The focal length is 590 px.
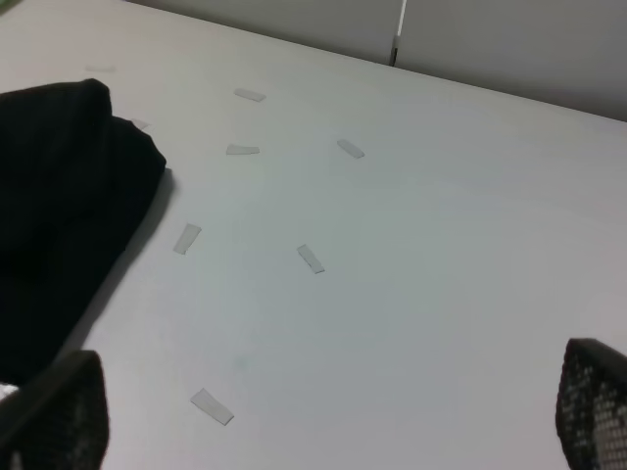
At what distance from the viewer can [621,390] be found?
9.8 centimetres

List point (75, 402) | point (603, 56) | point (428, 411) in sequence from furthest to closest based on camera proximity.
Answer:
point (603, 56) > point (428, 411) > point (75, 402)

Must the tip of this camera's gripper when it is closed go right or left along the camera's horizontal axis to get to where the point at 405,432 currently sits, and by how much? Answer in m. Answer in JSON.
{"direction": "right", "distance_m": 0.053}

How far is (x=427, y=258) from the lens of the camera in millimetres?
466

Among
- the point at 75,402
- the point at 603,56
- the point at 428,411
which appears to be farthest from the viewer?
the point at 603,56

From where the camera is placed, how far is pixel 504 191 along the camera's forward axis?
529 mm

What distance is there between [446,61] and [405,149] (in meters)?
0.147

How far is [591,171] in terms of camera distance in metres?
0.555

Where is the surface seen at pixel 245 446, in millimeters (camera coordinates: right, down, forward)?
(-39, 122, 349)

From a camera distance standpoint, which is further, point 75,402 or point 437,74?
point 437,74

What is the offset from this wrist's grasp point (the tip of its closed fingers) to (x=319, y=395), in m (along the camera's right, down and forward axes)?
(0.001, 0.069, 0.256)

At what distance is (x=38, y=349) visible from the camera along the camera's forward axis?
0.371 metres

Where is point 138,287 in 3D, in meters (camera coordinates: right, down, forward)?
(-0.122, 0.034, 0.420)

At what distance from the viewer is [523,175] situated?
21.46 inches

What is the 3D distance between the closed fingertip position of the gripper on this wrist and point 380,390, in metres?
0.275

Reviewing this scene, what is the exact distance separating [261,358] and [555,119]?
0.408 meters

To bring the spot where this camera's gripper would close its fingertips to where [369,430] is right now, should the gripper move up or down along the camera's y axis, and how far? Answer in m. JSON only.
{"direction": "down", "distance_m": 0.087}

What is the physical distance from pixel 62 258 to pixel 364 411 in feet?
0.731

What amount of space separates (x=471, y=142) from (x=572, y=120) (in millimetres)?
119

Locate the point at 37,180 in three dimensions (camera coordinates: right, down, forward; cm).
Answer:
(-19.3, -4.1, 42.0)

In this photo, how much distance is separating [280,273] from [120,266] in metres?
0.116

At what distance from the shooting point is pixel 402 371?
1.294 feet

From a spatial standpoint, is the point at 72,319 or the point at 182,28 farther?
the point at 182,28

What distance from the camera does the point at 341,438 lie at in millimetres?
358

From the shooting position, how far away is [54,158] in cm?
43.4

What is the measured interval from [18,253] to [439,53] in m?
0.460

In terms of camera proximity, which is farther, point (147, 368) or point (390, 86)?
point (390, 86)
